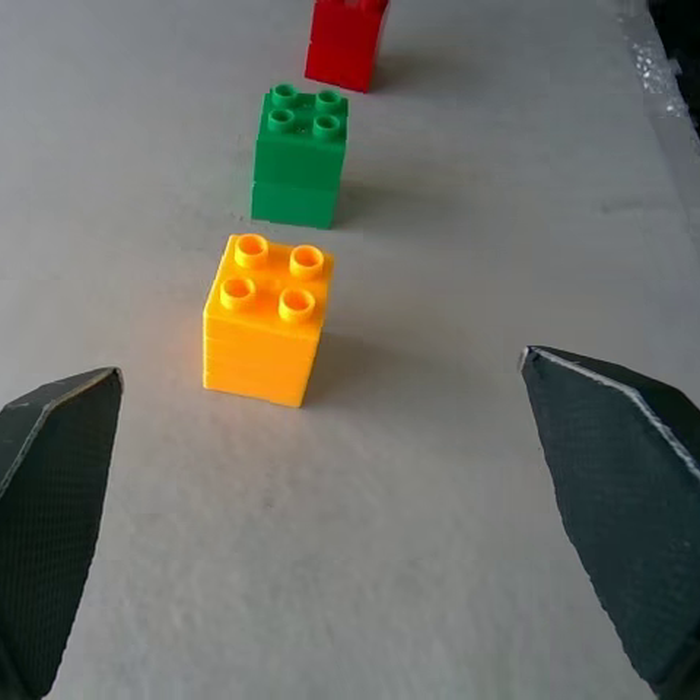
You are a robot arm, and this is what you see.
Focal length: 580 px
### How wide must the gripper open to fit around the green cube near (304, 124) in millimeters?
I'd estimate 29 millimeters.

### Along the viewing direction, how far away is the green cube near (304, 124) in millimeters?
It's roughly 197 millimeters from the lens.

